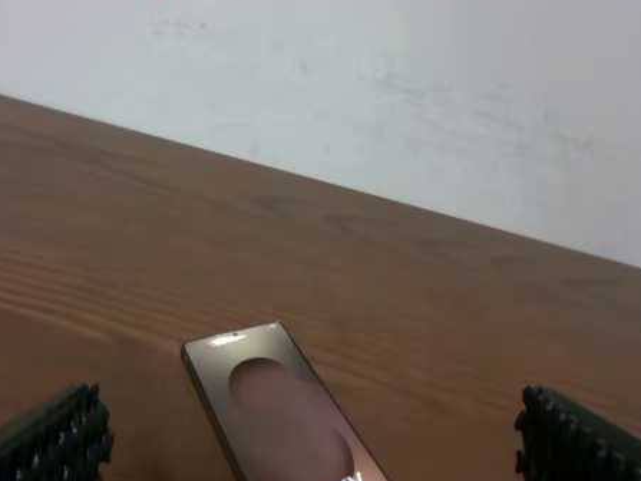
### How far back is the spot at pixel (177,157) relative to the spot at pixel (476,332), as seen by the camera in inches? Format: JSON
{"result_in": 5.0}

### How far off is the plain off-white wall at (506,88) from whoever took this picture in inches? Format: JSON
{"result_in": 22.0}

### Given the spot at pixel (392,139) and the spot at pixel (534,447), return the one farther from the camera. Format: JSON
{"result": "spot at pixel (392,139)"}

### dist the spot at pixel (177,157) to the plain off-white wall at (506,88) in inches? Format: JSON
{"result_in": 15.9}

### Which is nearer to us in this shot, the spot at pixel (228,187) or the spot at pixel (455,181)? Format: JSON
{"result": "spot at pixel (228,187)"}

### Depth to the spot at pixel (635,55), please. Answer in inches. Format: JSON
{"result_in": 21.3}

### Measure the straight-line distance from the spot at pixel (534,447) to the spot at pixel (228,187). Answer in inches. Format: JSON
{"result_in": 18.7}

